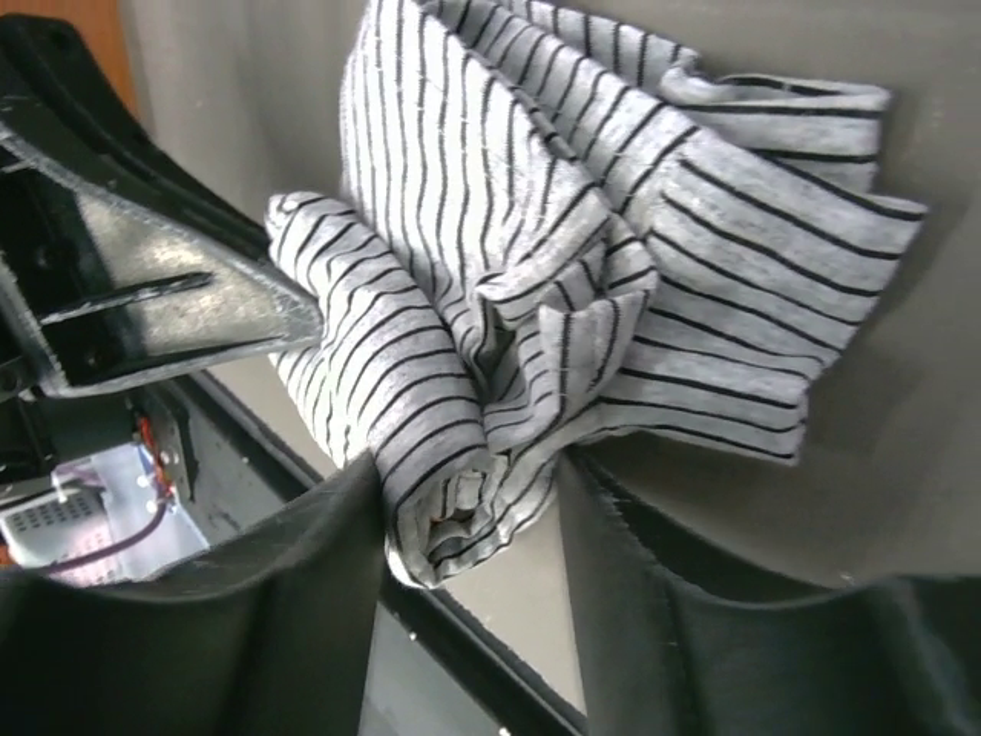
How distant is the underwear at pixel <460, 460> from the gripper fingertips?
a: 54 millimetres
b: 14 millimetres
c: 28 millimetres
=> c: 28 millimetres
